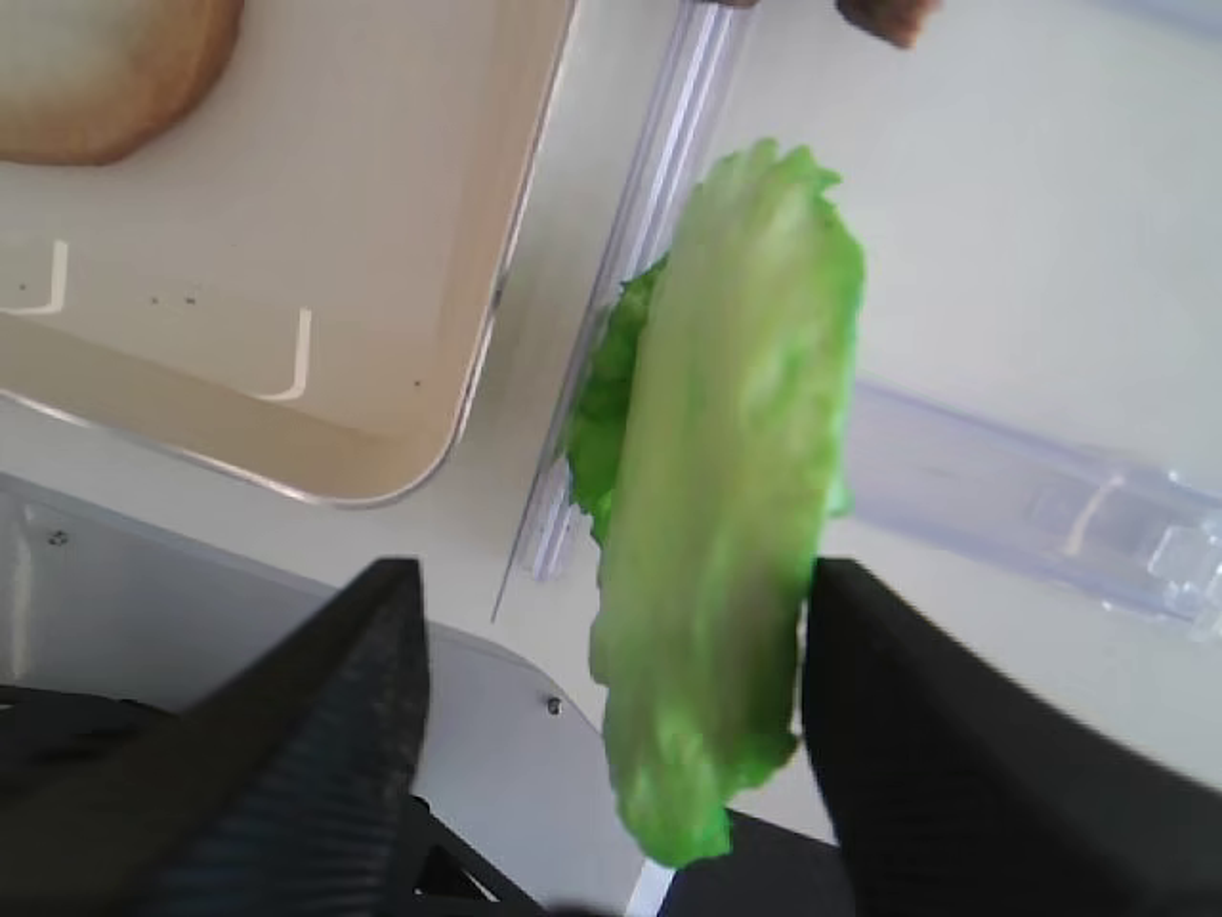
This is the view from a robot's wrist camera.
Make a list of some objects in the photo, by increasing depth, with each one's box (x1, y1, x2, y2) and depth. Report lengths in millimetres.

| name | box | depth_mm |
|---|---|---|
| brown food piece | [0, 0, 244, 164] | 207 |
| clear plastic holder | [516, 2, 1222, 638] | 229 |
| beige plastic tray | [0, 0, 569, 502] | 233 |

